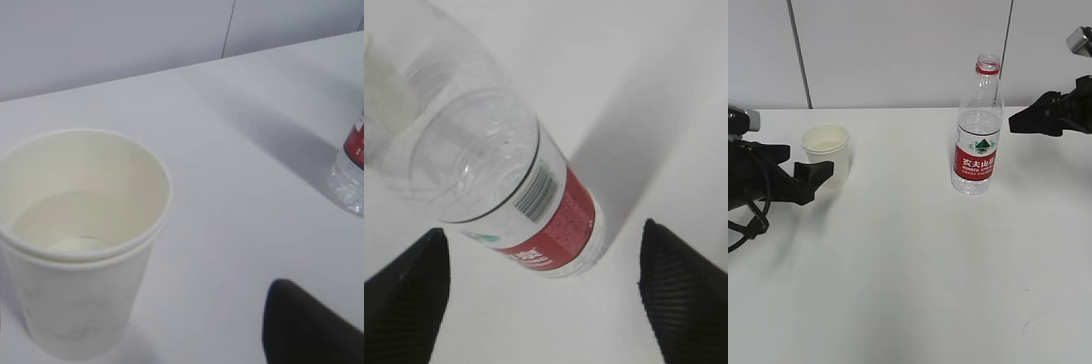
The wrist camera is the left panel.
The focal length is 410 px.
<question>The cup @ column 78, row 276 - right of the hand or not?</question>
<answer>Nope</answer>
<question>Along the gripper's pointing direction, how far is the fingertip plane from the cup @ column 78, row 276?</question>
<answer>About 14 mm</answer>
